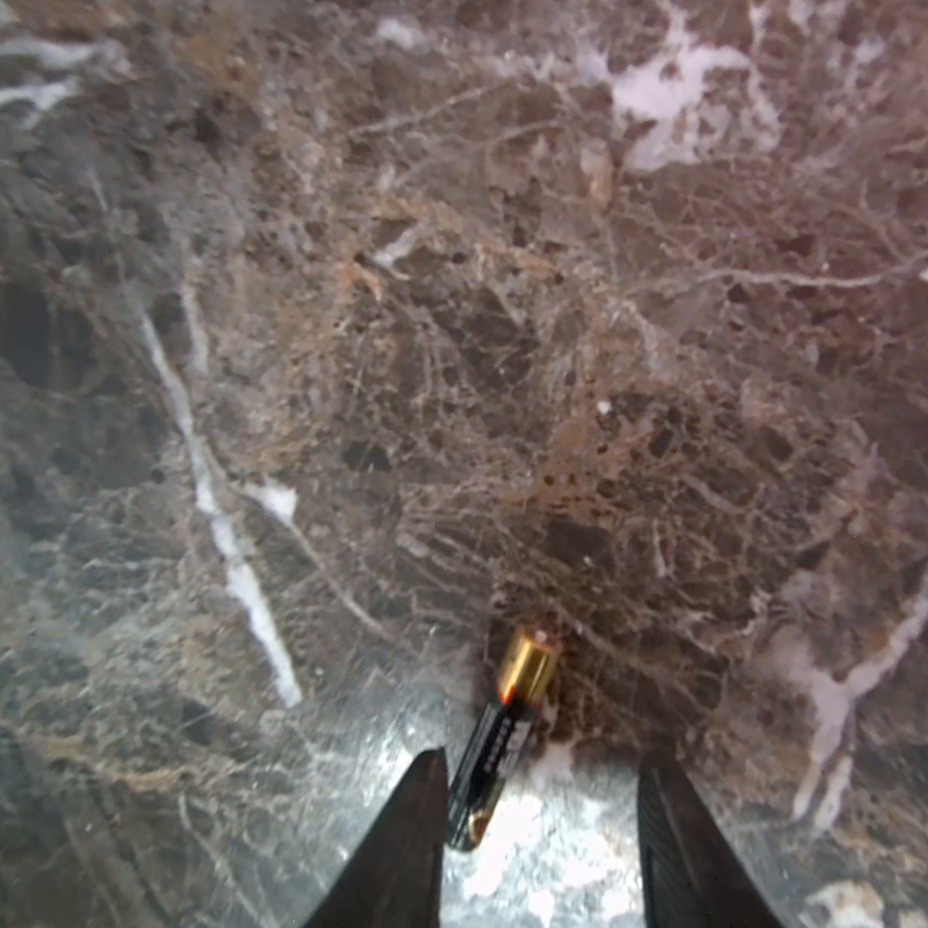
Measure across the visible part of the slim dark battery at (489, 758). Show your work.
Actual span ≈ 4.6 cm
Edge pixels: (453, 846), (543, 633)
Span in the image = √((543 - 453)² + (846 - 633)²) = 231 px
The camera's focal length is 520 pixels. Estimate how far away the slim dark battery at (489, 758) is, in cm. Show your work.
Distance from the camera = focal length · actual span / span in the image = 520 · 4.6 / 231 = 10.4 cm
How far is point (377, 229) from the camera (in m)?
0.108
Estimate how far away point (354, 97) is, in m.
0.108
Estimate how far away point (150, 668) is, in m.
0.116
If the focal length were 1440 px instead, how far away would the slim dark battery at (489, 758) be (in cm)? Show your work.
Distance from the camera = focal length · actual span / span in the image = 1440 · 4.6 / 231 = 28.7 cm
